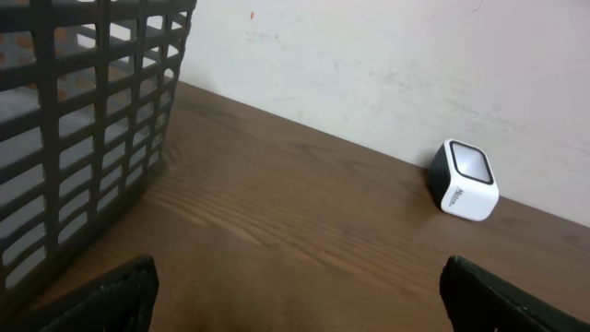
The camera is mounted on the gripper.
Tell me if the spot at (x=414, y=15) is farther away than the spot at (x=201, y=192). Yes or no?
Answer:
yes
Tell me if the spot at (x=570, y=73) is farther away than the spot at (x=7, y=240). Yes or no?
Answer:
yes
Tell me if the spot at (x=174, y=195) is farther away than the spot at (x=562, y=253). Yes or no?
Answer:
no
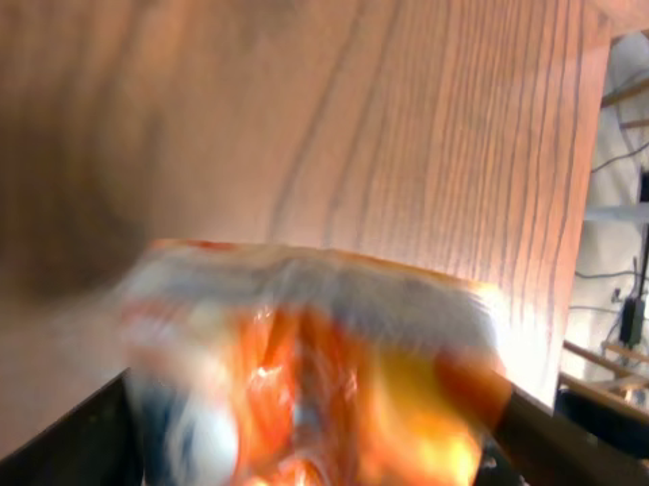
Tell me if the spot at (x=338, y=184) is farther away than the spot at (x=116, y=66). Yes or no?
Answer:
yes
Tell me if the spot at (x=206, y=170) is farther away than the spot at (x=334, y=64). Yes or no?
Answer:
no
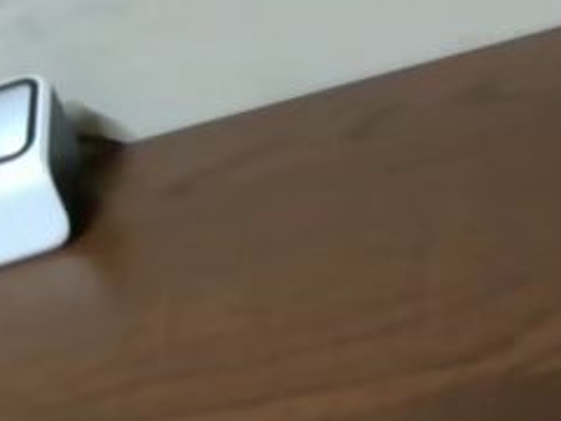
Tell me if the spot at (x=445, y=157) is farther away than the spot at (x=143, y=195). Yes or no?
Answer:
no
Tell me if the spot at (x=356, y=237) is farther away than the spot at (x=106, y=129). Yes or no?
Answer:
no
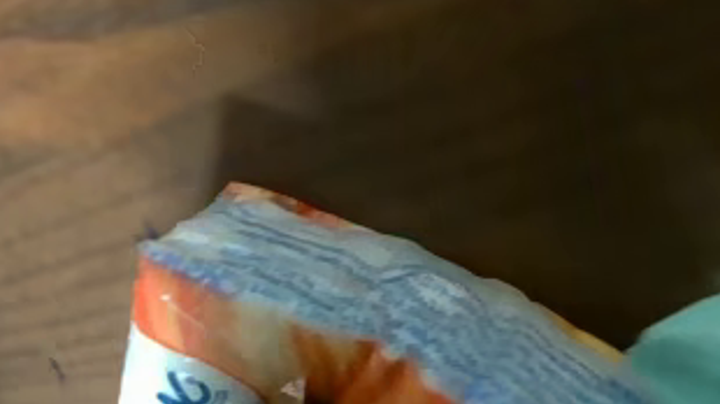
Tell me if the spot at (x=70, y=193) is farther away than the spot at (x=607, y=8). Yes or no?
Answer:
yes
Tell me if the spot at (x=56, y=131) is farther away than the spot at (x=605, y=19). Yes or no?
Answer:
yes
